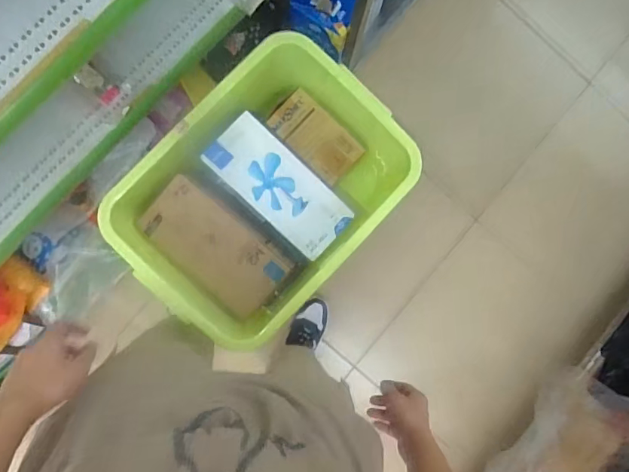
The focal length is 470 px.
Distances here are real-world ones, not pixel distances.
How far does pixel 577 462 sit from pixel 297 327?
0.74 m

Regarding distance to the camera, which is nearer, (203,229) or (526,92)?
(203,229)

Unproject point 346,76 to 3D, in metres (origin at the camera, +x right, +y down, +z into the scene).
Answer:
(0.057, -0.286, 0.839)

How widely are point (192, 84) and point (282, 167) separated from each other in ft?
1.50

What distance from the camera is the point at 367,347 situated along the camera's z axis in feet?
4.84

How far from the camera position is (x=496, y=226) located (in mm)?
1451

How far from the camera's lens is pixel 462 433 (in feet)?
4.59

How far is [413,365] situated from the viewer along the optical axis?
1448 mm

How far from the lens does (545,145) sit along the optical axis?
56.50 inches

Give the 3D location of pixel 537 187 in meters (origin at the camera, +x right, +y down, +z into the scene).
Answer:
(0.707, -0.154, 1.441)

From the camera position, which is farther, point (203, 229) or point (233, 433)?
point (203, 229)

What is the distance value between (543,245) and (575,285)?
0.498 feet

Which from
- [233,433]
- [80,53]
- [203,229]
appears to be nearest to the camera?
[233,433]

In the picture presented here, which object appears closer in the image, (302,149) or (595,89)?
(302,149)

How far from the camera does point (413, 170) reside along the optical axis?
839mm

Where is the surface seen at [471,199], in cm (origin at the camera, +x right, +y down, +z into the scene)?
(49.8, -11.6, 145.8)

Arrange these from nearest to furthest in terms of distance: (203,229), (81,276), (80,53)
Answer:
(80,53) → (203,229) → (81,276)

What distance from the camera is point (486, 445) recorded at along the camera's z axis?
4.508 ft

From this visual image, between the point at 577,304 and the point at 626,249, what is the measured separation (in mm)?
219

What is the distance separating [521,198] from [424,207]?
1.003ft

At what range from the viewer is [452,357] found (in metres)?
1.45

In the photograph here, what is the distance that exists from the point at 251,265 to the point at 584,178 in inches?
43.98

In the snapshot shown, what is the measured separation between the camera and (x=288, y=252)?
0.94m
